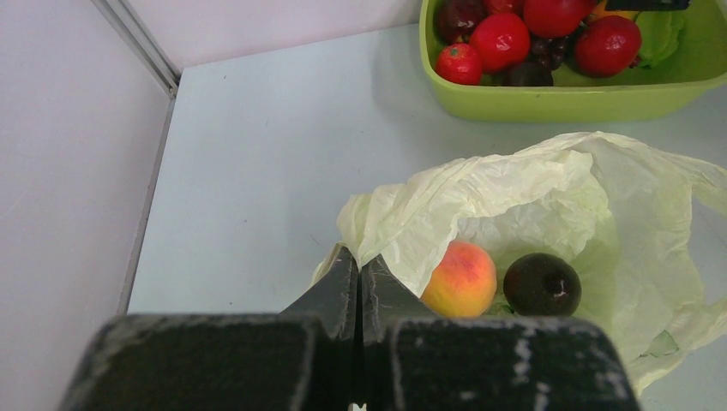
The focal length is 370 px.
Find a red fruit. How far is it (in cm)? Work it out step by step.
Location: (609, 42)
Edge pixels: (588, 27), (628, 66)
Size in the image = √((628 − 588)² + (66 − 27)²) = 56 px
Physical size ≈ 7.1 cm
Depth = focal length × physical size / size in the image = 370 × 7.1 / 56 = 46.9 cm
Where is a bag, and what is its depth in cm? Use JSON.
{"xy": [581, 199], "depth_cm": 33.8}
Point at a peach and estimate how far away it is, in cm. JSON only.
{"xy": [458, 295], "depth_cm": 32.5}
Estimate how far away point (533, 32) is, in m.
0.493
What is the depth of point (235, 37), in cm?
62.5
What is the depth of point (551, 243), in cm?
36.1
